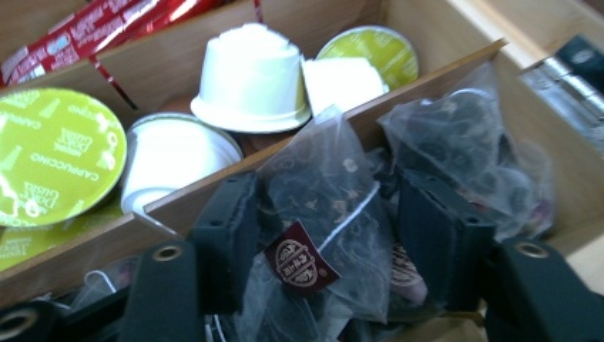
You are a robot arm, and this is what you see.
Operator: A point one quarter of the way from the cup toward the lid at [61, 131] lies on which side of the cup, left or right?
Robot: left
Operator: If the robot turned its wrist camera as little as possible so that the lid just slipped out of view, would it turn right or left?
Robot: right
